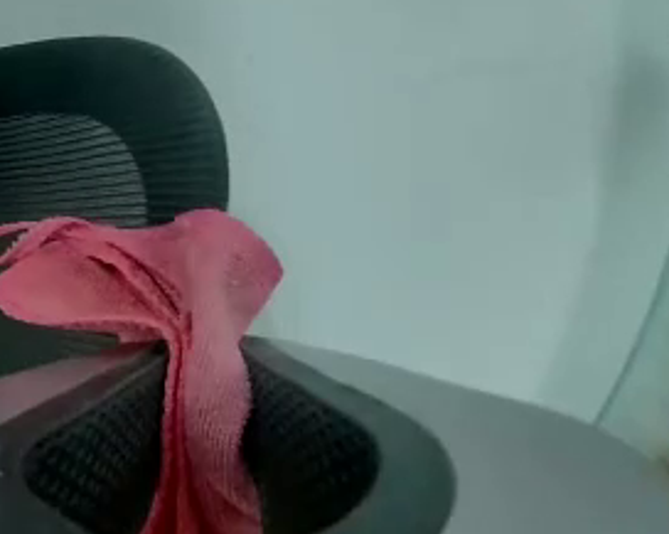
The distance from the camera to the spot at x=323, y=8 is 9.2 inches.
Relative to the camera, the spot at x=102, y=94 sits at a depth of 4.8 inches.
The crumpled red cloth at x=180, y=269 lies at roughly 3.7 inches from the camera.
The spot at x=500, y=55 lies at roughly 11.7 inches from the camera.
From the viewpoint of this photo, the spot at x=215, y=397 is 3.7 inches away.
Along the camera's viewing axis, the spot at x=190, y=89 is 4.9 inches out.
